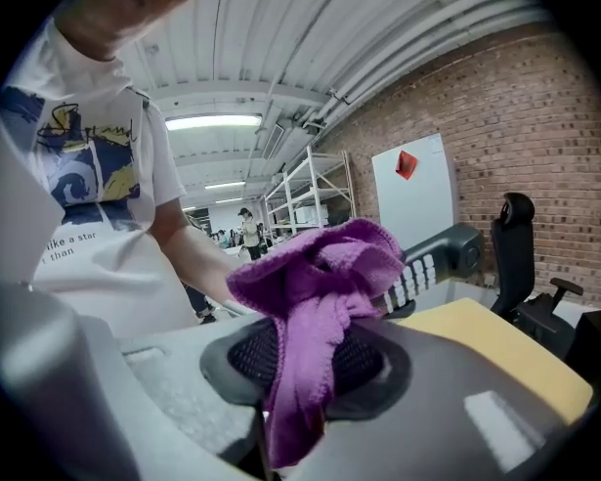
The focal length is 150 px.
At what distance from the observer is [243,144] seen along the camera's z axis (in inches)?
102.60

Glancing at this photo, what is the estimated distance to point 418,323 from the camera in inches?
14.38

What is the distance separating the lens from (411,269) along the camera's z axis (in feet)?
0.34

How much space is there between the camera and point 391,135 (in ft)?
3.96

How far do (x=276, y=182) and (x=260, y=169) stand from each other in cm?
132.0

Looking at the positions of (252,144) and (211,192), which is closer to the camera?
(252,144)

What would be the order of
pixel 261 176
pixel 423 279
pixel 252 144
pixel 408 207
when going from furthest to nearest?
pixel 261 176 → pixel 252 144 → pixel 408 207 → pixel 423 279

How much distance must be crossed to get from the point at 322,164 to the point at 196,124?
169.1 cm

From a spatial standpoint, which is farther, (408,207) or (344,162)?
(344,162)

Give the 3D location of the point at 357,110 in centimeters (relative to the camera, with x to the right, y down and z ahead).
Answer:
(71.9, -167.7, 146.5)

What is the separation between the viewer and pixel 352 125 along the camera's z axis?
161.2 centimetres

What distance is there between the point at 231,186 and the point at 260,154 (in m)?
1.81

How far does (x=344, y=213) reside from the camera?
1.36 m

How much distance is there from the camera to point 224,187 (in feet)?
13.72

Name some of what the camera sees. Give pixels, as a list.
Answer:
- cloth (316, 285)

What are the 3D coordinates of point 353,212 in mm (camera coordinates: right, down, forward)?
(715, -379, 1917)

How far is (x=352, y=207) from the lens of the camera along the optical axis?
190.2 cm

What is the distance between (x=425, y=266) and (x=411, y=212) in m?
0.92
